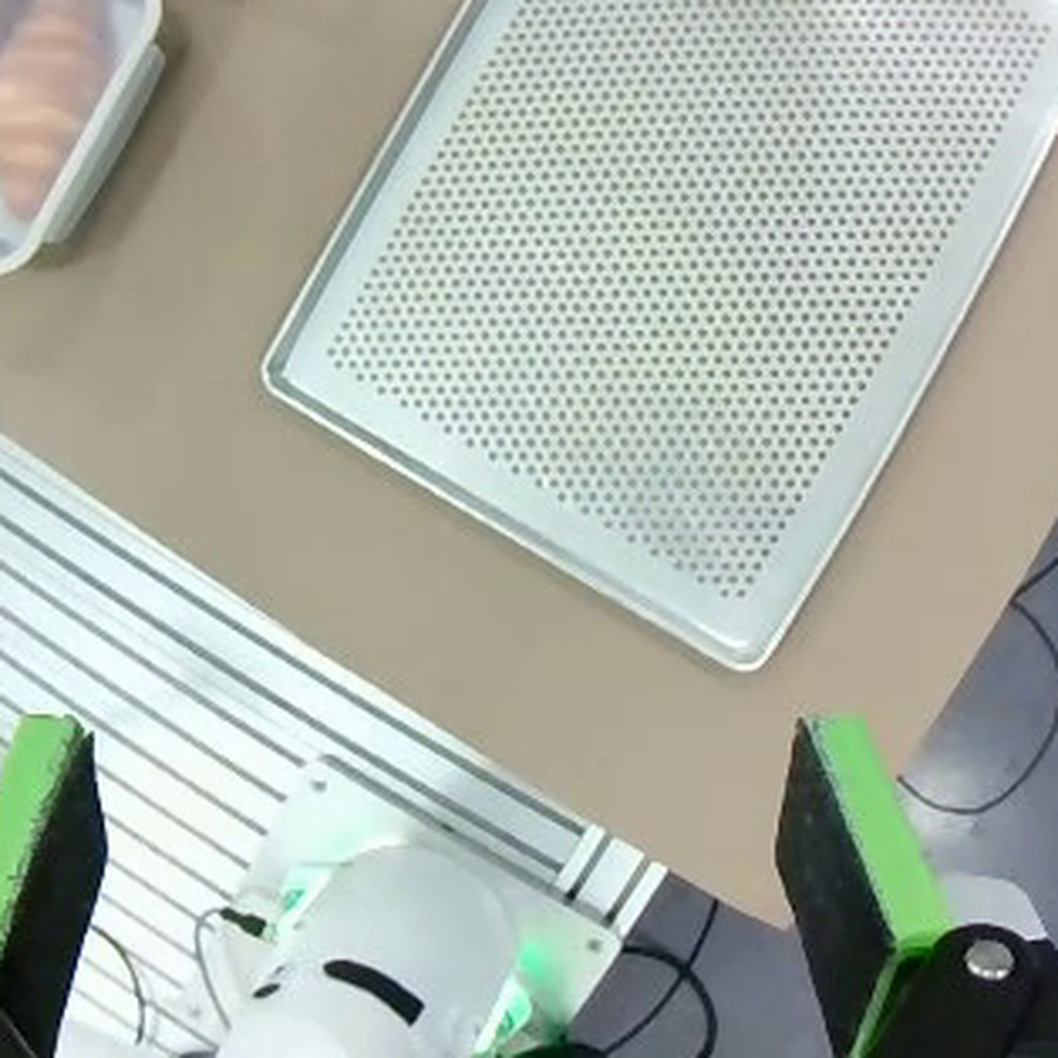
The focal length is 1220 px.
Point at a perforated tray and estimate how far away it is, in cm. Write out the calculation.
Position in the image: (641, 291)
Endpoints: (433, 58), (944, 345)
Size in pixels = sqrt((944 - 433)^2 + (345 - 58)^2) = 586 px
Physical size: about 30.9 cm
Depth = focal length * physical size / size in pixels = 1220 * 30.9 / 586 = 64.3 cm
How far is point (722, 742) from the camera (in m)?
0.607
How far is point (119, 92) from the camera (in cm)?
62.4
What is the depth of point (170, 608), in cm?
82.3
